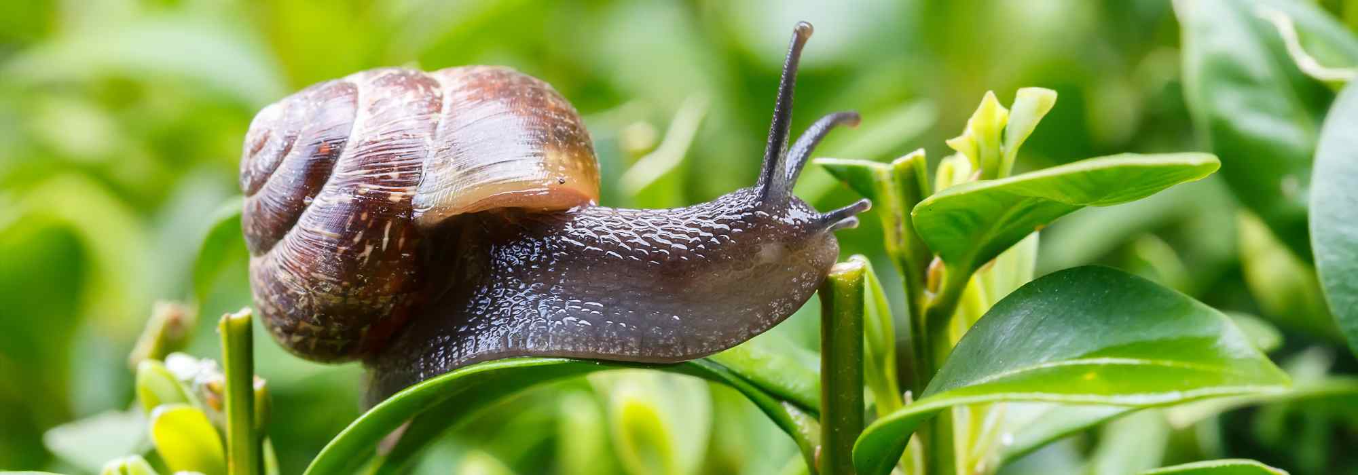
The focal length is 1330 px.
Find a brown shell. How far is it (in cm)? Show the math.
Position in the image: (392, 188)
Edge pixels: (251, 273), (558, 93)
Span in the image = √((558 - 251)² + (273 - 93)²) = 356 px
Real span ≈ 2.2 cm
Depth = focal length × real span / span in the image = 1330 × 2.2 / 356 = 8.2 cm
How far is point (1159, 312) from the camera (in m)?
0.06
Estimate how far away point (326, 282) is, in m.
0.08
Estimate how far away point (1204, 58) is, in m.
0.09
